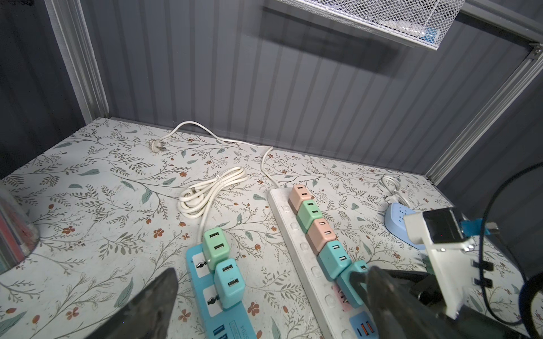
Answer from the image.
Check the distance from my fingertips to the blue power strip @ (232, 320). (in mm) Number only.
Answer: 196
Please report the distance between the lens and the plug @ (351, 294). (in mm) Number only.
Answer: 269
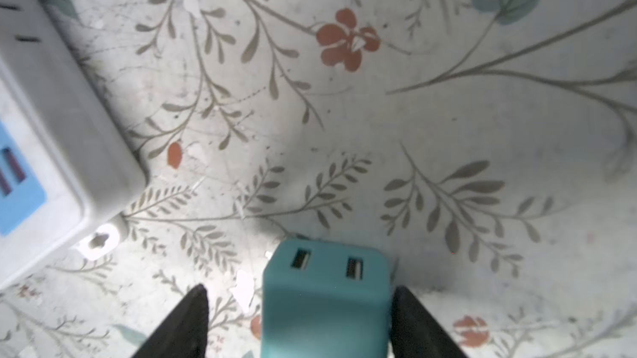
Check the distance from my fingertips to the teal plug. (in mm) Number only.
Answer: 13
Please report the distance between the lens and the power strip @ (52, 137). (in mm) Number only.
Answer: 97
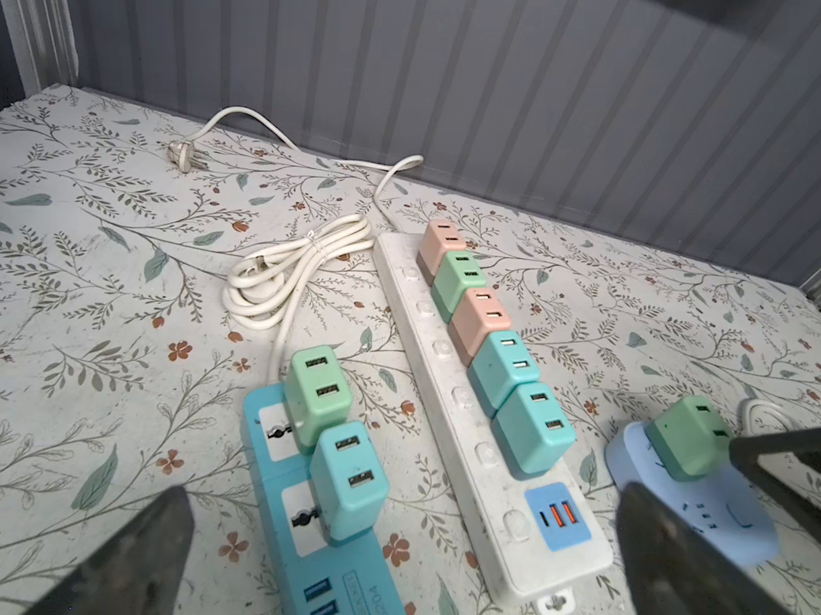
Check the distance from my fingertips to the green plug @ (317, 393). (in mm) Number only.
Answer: 148
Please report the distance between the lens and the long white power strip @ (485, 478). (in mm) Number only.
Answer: 275
